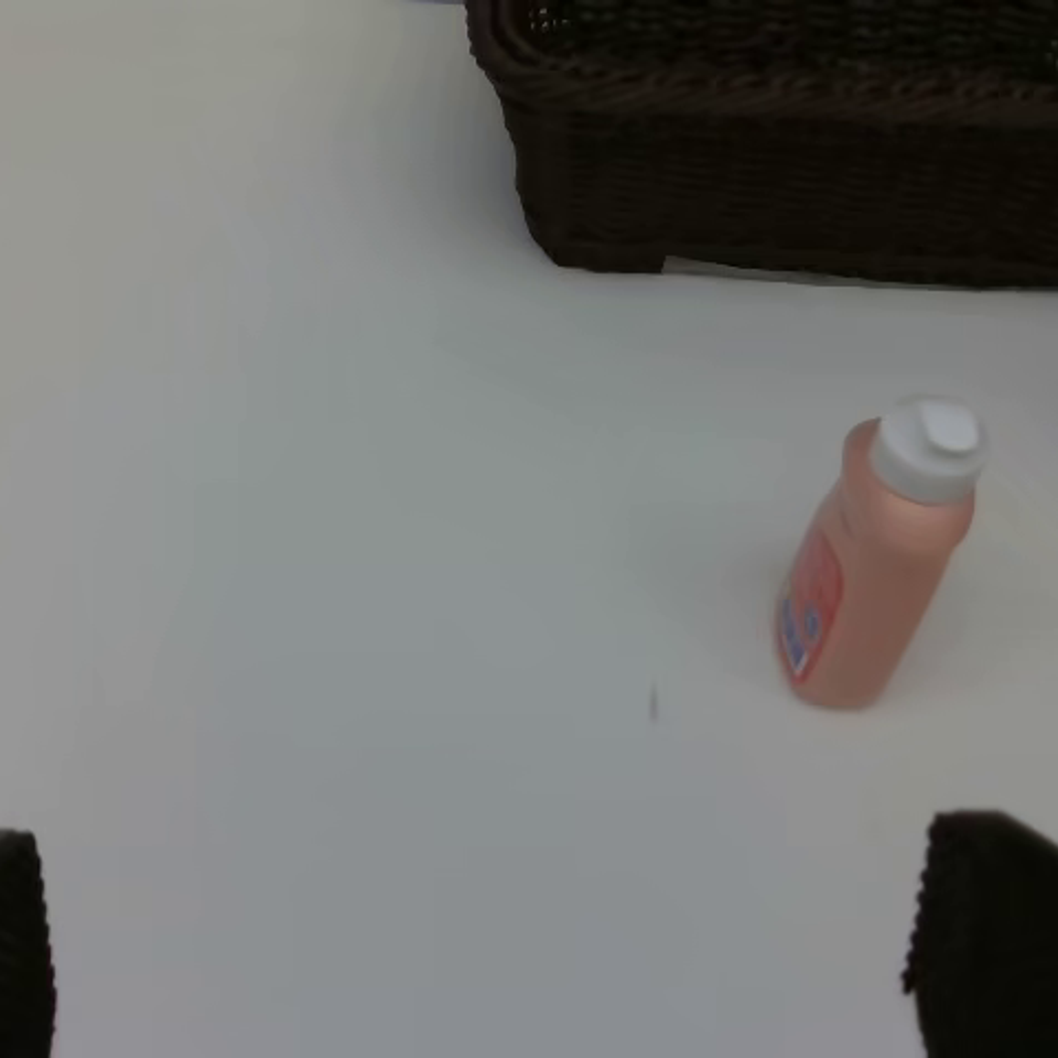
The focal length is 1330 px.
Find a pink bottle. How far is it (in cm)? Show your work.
Pixel: (876, 578)
Endpoints: (811, 522), (943, 579)
Size in the image = sqrt((943 - 811)^2 + (579 - 522)^2) = 144 px
Actual size ≈ 3.9 cm
Depth = focal length * actual size / size in the image = 1330 * 3.9 / 144 = 36.0 cm
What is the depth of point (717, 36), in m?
0.61
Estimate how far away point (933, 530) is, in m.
0.34
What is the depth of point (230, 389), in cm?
49.2
